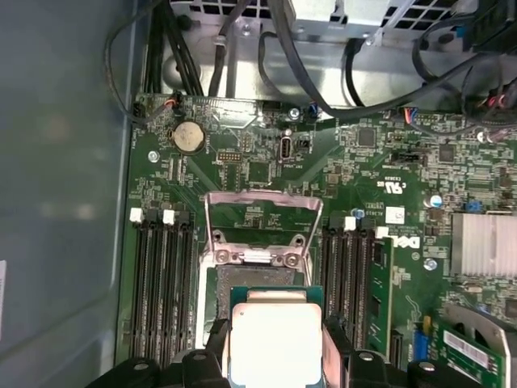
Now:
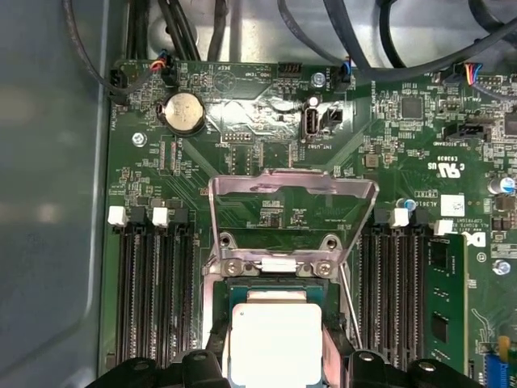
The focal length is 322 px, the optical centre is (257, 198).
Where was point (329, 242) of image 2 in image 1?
[297, 241]
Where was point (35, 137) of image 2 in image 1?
[85, 160]
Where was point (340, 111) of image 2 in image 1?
[309, 140]
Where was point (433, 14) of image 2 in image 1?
[390, 62]
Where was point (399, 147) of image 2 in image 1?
[355, 168]
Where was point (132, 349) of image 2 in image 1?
[143, 317]
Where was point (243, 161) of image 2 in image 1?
[233, 175]
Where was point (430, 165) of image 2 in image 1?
[378, 183]
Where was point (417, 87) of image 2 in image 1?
[371, 122]
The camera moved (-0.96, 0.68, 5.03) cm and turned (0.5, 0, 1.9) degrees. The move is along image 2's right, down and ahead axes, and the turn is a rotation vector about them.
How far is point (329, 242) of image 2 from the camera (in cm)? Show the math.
Match in image 1: (297, 241)
Lens distortion: small
Without the rotation = (297, 241) rotated by (-0.5, 0, -1.9) degrees = (298, 243)
Parallax in x = 298 - 329 = -31 px
Pixels from centre = 298 - 257 = 41 px
Depth = (focal length * move right - pixels from centre * move ahead) / parallax = (322 * (-0.96) - 41 * 5.03) / (-31) = (-309.12 - 206.23) / (-31) = -515.35 / (-31) = 16.6 cm
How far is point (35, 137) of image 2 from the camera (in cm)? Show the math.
Match in image 1: (85, 160)
Lens distortion: small
Without the rotation = (85, 160) rotated by (-0.5, 0, -1.9) degrees = (84, 169)
Parallax in x = 84 - 35 = 49 px
Pixels from centre = 84 - 257 = -173 px
Depth = (focal length * move right - pixels from centre * move ahead) / parallax = (322 * (-0.96) - (-173) * 5.03) / 49 = (-309.12 - (-870.19)) / 49 = 561.07 / 49 = 11.5 cm
